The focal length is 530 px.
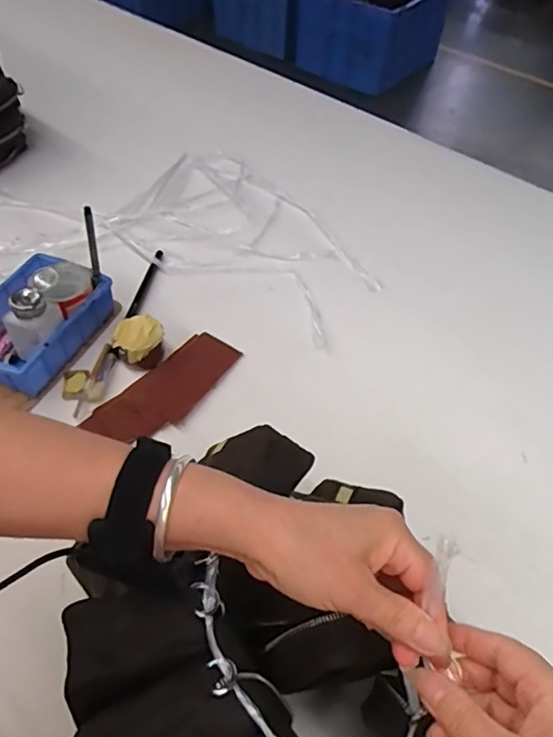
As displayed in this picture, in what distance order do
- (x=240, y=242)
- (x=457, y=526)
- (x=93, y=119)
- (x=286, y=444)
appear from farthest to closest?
(x=93, y=119), (x=240, y=242), (x=457, y=526), (x=286, y=444)

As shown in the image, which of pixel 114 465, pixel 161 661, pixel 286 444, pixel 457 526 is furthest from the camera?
pixel 457 526

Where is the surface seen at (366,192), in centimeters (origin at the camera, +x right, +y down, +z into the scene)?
(23.7, -46.2, 139.5)

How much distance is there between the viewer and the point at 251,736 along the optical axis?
1.056ft

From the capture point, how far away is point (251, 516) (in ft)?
0.947

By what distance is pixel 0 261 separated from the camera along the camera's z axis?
2.821 feet

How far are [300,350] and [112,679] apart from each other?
0.492 metres

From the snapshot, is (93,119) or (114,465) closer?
(114,465)

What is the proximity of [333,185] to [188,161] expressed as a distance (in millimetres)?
526

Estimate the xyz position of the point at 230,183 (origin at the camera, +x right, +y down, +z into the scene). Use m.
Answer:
(-0.087, -0.347, 0.996)

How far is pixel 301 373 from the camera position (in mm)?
724

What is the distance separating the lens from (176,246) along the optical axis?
2.904 feet

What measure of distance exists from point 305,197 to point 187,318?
819mm

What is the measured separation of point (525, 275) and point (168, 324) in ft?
2.311

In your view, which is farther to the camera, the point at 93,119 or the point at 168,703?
the point at 93,119

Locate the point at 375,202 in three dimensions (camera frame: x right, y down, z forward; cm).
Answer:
(25.7, -42.9, 137.2)

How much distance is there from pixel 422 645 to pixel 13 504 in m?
0.232

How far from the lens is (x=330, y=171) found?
1435 mm

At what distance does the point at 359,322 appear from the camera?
787 mm

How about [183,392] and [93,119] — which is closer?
[183,392]

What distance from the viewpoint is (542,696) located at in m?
0.251

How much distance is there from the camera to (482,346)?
81.5 centimetres
